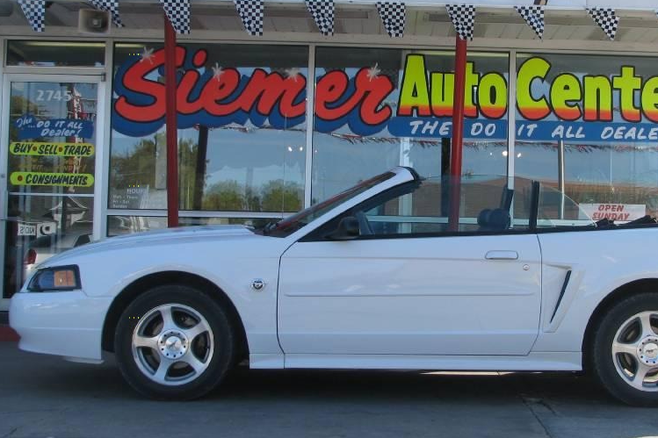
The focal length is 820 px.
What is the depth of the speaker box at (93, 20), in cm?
915.6
